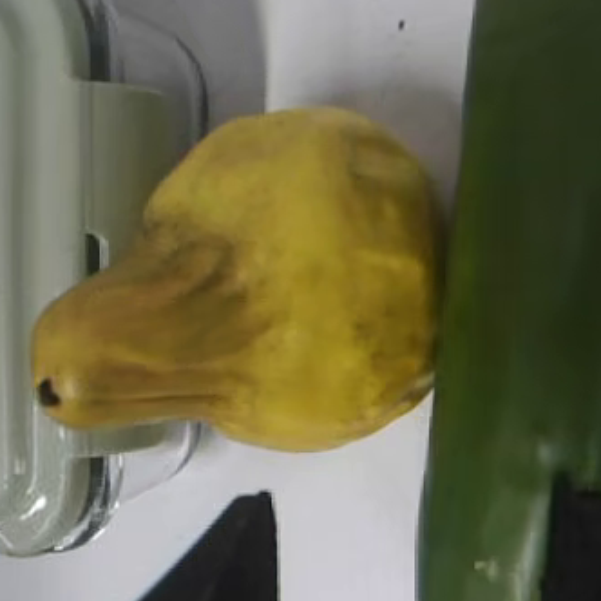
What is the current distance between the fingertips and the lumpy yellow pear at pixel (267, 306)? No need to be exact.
6 cm from the fingertips.
